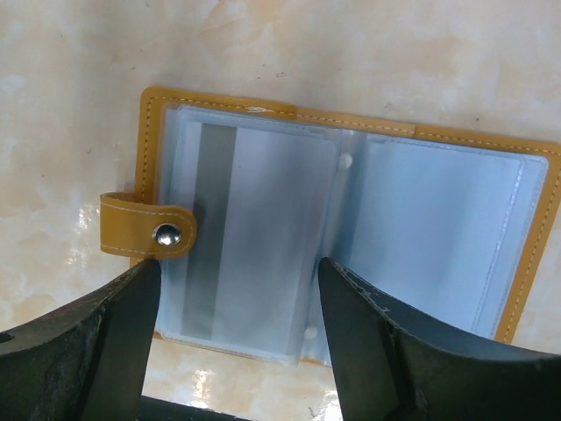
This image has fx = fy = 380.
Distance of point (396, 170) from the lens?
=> roughly 6 inches
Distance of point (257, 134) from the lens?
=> roughly 6 inches
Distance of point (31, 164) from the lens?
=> roughly 6 inches
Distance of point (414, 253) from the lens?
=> roughly 6 inches
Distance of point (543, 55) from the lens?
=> roughly 5 inches
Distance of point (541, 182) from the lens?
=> roughly 6 inches
